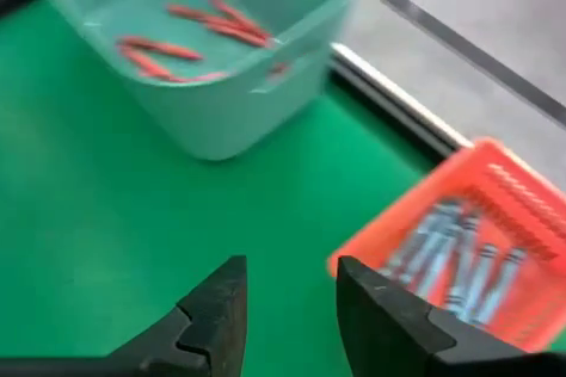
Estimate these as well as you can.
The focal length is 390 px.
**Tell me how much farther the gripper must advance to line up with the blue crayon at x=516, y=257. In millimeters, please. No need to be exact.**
160 mm

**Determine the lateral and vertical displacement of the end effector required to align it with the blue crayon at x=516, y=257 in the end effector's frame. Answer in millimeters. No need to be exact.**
178 mm to the right / 75 mm down

